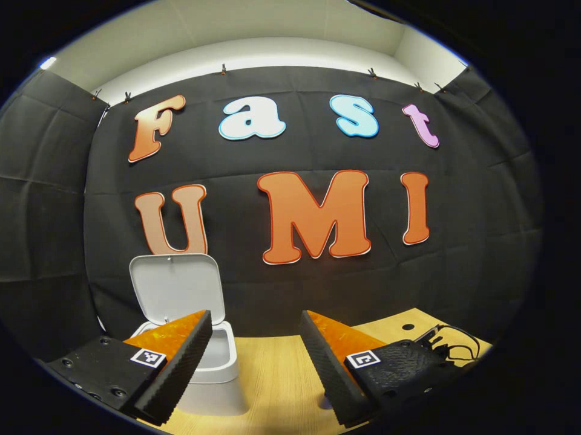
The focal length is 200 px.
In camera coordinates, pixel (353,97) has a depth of 26.6 in.
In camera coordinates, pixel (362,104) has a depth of 26.6 in.
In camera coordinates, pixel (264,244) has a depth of 25.2 in.
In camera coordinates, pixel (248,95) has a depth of 26.4 in.
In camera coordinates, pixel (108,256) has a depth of 21.8 in.
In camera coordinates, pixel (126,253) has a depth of 23.3 in.
